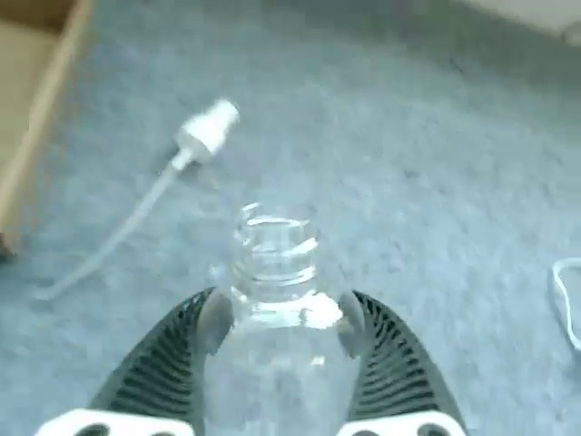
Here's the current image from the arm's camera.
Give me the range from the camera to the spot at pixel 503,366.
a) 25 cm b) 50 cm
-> a) 25 cm
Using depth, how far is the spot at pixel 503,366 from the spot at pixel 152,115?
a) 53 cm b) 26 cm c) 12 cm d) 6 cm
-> b) 26 cm
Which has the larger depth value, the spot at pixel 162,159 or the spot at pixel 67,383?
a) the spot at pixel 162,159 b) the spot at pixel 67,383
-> a) the spot at pixel 162,159
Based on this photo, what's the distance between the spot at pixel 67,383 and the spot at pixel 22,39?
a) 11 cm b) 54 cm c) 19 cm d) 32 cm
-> c) 19 cm
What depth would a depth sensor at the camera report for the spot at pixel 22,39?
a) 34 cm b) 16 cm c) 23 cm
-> c) 23 cm
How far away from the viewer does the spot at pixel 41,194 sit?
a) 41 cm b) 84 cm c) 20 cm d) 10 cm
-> c) 20 cm
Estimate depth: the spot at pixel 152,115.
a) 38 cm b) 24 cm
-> b) 24 cm
